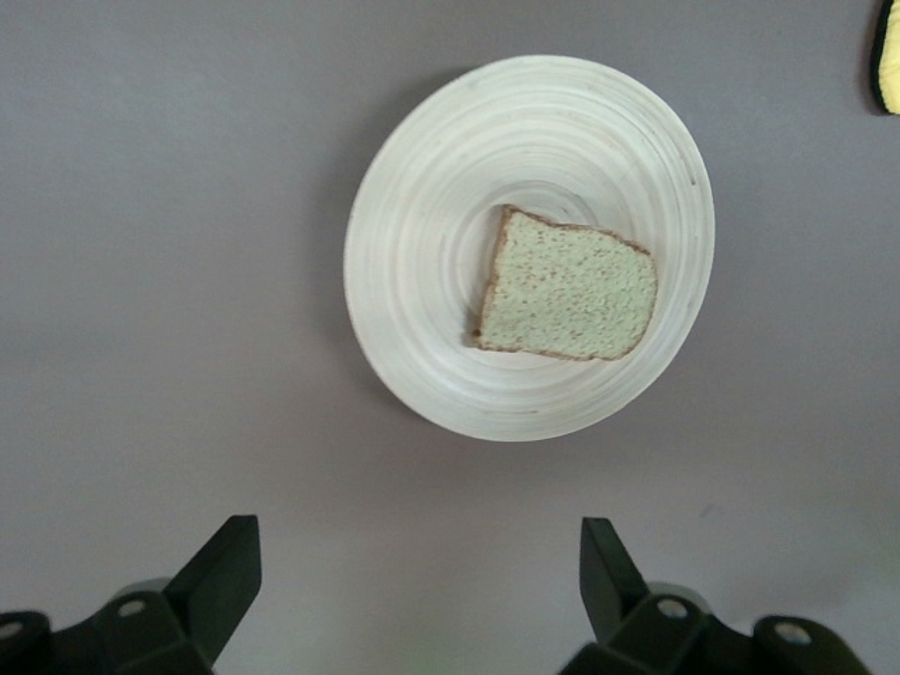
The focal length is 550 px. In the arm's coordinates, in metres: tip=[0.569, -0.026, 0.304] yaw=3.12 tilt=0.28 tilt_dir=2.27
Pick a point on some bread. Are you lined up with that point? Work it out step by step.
Bread: pixel (568, 287)
Going straight down, the gripper lands at: (374, 322)
Gap right in the picture ≈ 0.161 m
Gap up in the picture ≈ 0.019 m
Picture right, in the arm's axes = (cos(yaw), sin(yaw)) = (cos(3.12), sin(3.12)) = (-1.000, 0.022)
Picture up, in the arm's axes = (-sin(yaw), cos(yaw)) = (-0.022, -1.000)
Move = gap right × picture right + gap up × picture up = 0.161 × (-1.000, 0.022) + 0.019 × (-0.022, -1.000) = (-0.161, -0.015) m
Goal = tip + move = (0.569, -0.026) + (-0.161, -0.015) = (0.408, -0.041) m
Length of the move = √((-0.161)² + (-0.015)²) = 0.162 m
Lined up (within 0.02 m)? 0.162 ≥ 0.02, so no
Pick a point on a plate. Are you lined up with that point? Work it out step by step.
Plate: pixel (422, 280)
Going straight down, the gripper lands at: (374, 322)
Gap right in the picture ≈ 0.040 m
Gap up in the picture ≈ 0.029 m
Picture right, in the arm's axes = (cos(yaw), sin(yaw)) = (cos(3.12), sin(3.12)) = (-1.000, 0.022)
Picture up, in the arm's axes = (-sin(yaw), cos(yaw)) = (-0.022, -1.000)
Move = gap right × picture right + gap up × picture up = 0.040 × (-1.000, 0.022) + 0.029 × (-0.022, -1.000) = (-0.041, -0.028) m
Goal = tip + move = (0.569, -0.026) + (-0.041, -0.028) = (0.528, -0.054) m
Length of the move = √((-0.041)² + (-0.028)²) = 0.050 m
Lined up (within 0.02 m)? 0.050 ≥ 0.02, so no
